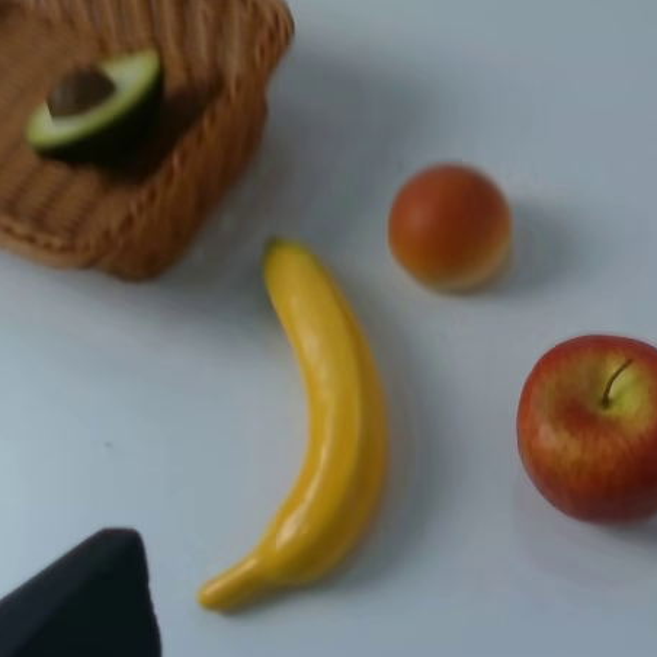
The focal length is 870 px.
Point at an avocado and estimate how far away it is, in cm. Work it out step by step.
Pixel: (95, 102)
Edge pixels: (26, 133), (162, 96)
Apparent span = sqrt((162 - 26)^2 + (133 - 96)^2) = 141 px
True span: about 7.4 cm
Distance from the camera = focal length * true span / apparent span = 870 * 7.4 / 141 = 45.7 cm
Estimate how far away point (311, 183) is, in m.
0.516
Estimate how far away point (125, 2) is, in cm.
53.7
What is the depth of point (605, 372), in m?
0.366
